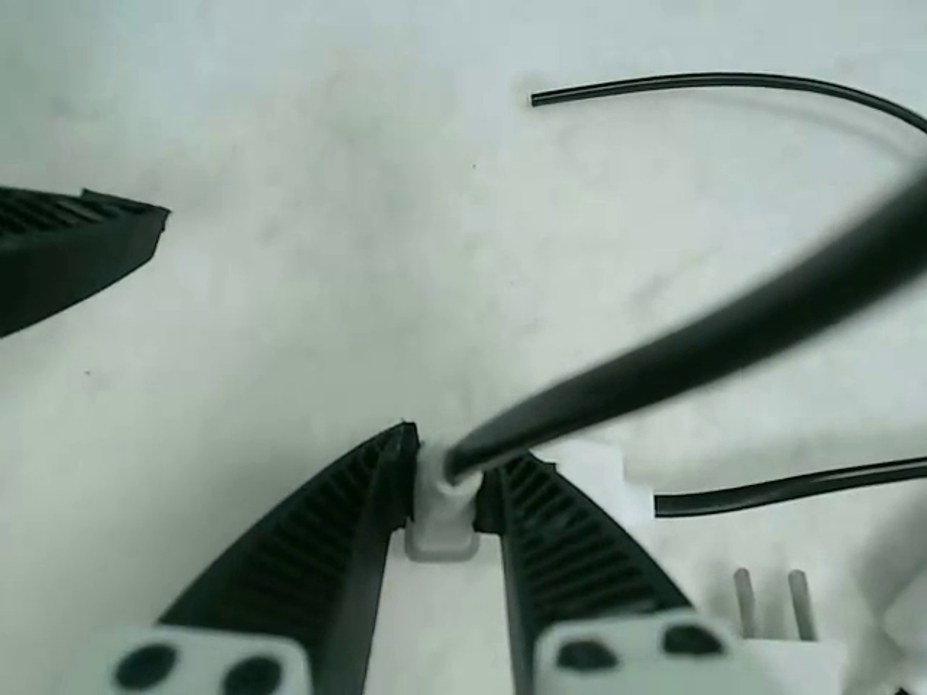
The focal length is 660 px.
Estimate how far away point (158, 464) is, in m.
0.169
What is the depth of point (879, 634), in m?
0.154
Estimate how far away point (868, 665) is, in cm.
15.3
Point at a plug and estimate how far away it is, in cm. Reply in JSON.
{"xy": [439, 510], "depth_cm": 12.4}
